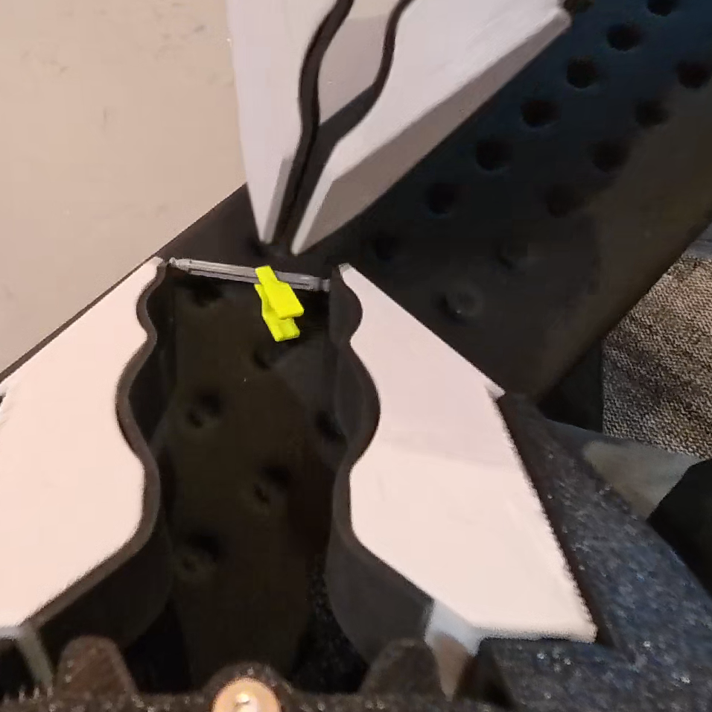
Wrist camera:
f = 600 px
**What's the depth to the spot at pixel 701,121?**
about 7.3 inches

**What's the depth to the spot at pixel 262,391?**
about 5.7 inches

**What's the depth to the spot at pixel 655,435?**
about 40.8 inches

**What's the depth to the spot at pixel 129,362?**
about 3.7 inches

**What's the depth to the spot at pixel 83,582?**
about 2.5 inches

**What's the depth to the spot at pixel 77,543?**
about 2.6 inches

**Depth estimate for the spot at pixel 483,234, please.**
about 6.5 inches

